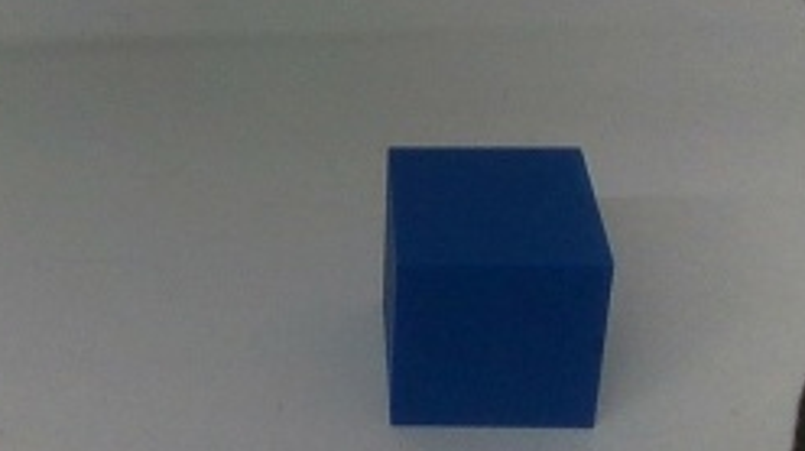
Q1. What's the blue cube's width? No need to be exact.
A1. 5 centimeters

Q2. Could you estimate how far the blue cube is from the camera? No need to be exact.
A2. 33 centimeters

